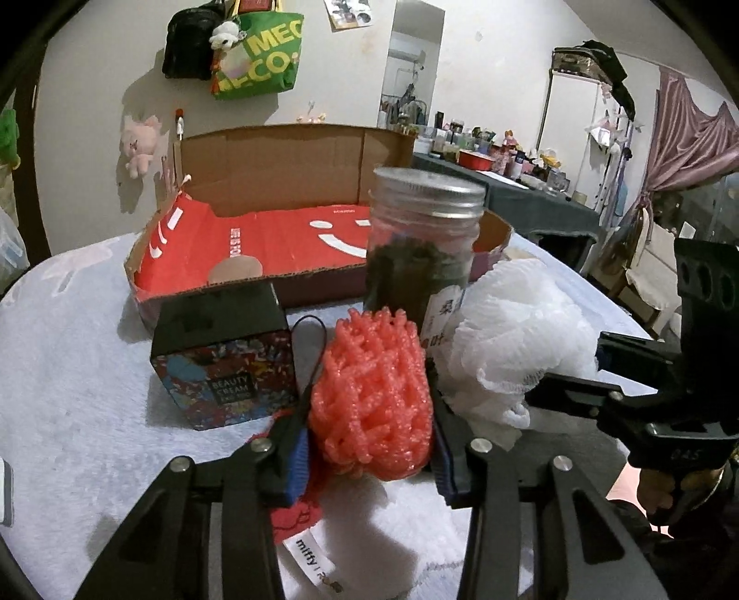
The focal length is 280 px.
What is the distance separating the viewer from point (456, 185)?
0.362 ft

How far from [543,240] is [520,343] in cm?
177.0

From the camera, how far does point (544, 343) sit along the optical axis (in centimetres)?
11.2

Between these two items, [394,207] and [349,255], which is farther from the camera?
[349,255]

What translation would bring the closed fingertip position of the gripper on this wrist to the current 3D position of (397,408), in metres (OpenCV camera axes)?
(0.009, -0.008, -0.047)

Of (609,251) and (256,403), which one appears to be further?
(609,251)

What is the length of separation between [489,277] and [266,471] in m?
0.141

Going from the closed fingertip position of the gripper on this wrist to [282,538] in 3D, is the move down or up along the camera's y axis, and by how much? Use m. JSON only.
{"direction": "down", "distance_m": 0.053}

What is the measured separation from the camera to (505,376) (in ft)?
0.390

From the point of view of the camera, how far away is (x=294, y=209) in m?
0.413

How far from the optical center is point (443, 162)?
1.060m

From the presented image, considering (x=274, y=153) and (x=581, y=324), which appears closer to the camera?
(x=581, y=324)

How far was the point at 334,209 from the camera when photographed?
0.427 m

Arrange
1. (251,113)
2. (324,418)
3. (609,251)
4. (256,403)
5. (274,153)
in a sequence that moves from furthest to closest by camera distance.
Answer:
(609,251)
(251,113)
(274,153)
(256,403)
(324,418)

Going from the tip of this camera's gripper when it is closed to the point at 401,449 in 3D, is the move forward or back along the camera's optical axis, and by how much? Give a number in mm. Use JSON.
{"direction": "back", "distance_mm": 52}

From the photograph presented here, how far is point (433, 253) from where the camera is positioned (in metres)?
0.120

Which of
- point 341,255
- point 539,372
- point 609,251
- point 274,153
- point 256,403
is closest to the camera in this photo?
point 539,372

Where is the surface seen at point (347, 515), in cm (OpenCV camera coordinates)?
(-1.1, 9.5, 11.3)

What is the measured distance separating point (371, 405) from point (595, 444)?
19.2 cm

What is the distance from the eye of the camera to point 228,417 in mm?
138

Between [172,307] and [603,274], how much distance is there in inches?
117.56

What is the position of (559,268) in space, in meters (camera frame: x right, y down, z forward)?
(0.316, -0.086, 0.392)

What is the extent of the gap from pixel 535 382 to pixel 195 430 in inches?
7.20

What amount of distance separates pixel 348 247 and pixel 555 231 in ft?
4.181

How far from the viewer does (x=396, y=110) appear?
111.3cm

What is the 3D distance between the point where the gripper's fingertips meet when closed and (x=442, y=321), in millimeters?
52

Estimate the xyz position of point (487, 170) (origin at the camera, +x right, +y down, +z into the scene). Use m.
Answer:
(0.531, -0.682, 1.081)
